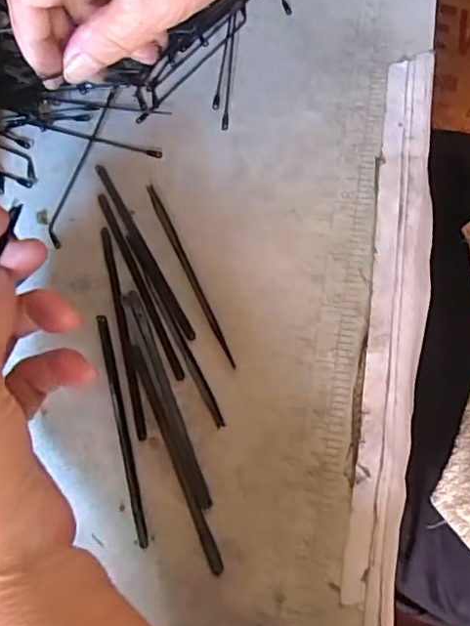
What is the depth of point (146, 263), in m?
0.277
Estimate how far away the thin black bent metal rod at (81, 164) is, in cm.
29.6
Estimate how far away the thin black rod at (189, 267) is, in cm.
27.6
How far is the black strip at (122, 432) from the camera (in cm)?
25.7
